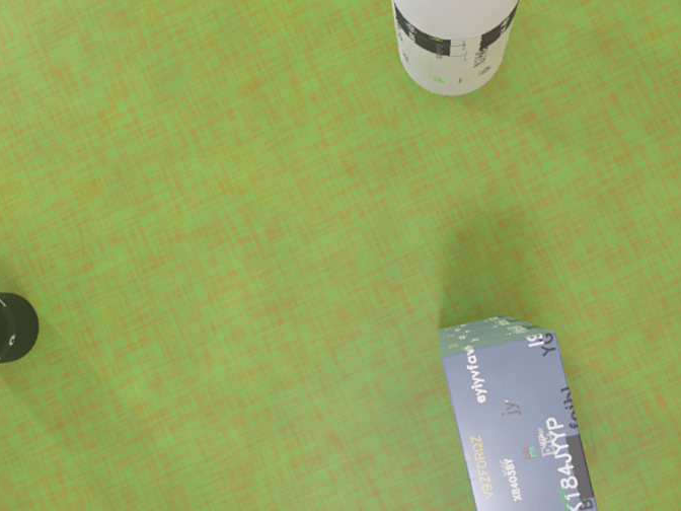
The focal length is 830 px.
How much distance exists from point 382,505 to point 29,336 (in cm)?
32.5

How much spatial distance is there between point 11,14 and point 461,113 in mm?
400

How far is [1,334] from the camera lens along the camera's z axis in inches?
25.75

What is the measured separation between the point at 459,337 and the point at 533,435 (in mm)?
133

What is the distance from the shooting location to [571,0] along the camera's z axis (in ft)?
2.22

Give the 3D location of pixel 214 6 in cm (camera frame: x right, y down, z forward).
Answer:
(-10.8, -21.3, 71.0)

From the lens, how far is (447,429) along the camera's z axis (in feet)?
2.21

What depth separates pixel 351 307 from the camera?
0.69 m

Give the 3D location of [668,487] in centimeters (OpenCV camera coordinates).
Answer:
(26.1, 18.5, 65.0)

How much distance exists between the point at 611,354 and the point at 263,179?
1.049 feet

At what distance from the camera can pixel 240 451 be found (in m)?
0.69

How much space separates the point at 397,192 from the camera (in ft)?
2.25

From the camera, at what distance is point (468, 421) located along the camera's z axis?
38.5 centimetres

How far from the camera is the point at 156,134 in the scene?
0.71m

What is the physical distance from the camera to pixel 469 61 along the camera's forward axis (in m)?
0.59

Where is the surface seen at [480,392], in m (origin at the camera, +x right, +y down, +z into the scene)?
(0.066, 0.064, 0.385)

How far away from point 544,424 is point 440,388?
29.5cm

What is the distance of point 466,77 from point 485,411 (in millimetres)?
324
